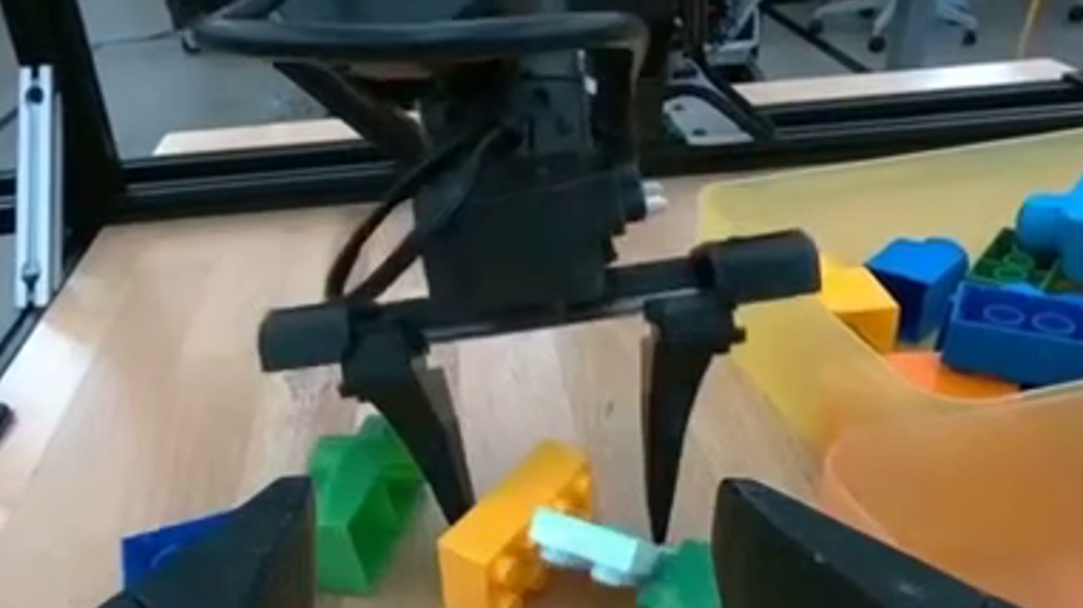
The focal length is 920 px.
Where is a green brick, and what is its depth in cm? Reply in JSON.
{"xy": [362, 512], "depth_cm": 31.3}
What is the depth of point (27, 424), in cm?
41.9
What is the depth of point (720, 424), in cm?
37.9
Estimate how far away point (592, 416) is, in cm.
39.2
